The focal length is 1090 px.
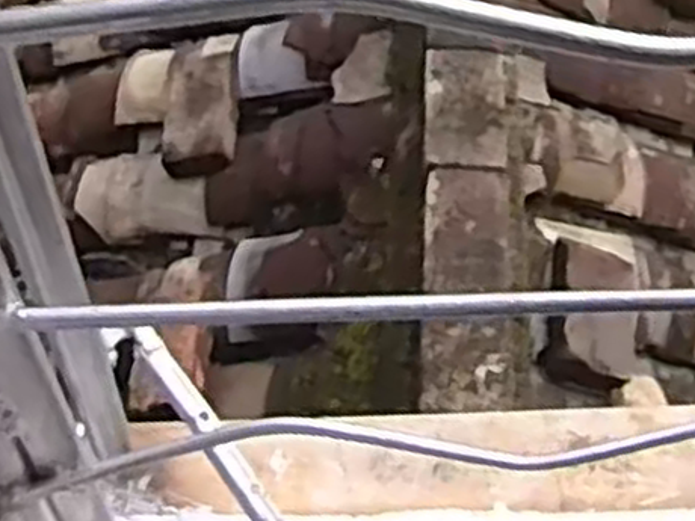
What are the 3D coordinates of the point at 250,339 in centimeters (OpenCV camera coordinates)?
(-15.6, 12.7, 176.5)

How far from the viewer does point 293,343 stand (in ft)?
5.724

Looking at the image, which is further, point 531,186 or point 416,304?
point 531,186

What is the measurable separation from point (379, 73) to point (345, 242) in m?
0.388

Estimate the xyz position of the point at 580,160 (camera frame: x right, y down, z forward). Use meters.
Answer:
(0.413, -0.176, 1.917)

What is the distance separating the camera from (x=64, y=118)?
7.611 feet

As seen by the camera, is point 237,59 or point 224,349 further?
point 237,59

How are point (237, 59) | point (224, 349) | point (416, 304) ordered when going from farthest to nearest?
point (237, 59)
point (224, 349)
point (416, 304)

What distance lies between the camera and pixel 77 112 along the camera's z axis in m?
2.336

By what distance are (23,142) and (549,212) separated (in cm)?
152.3

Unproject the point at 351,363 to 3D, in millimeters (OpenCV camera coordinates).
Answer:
(6, 157, 1669)

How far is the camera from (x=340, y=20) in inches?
82.77

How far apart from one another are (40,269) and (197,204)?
156.1 cm

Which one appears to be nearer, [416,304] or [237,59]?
[416,304]

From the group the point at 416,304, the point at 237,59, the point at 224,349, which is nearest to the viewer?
the point at 416,304

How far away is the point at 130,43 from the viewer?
7.956 feet

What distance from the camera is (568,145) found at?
1.937 m

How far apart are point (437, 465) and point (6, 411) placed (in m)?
0.325

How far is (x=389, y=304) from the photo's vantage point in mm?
423

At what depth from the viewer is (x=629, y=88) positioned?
214.2 centimetres

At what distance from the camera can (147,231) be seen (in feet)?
6.839

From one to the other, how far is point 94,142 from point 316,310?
1967 mm

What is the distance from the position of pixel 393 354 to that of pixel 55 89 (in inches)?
45.93
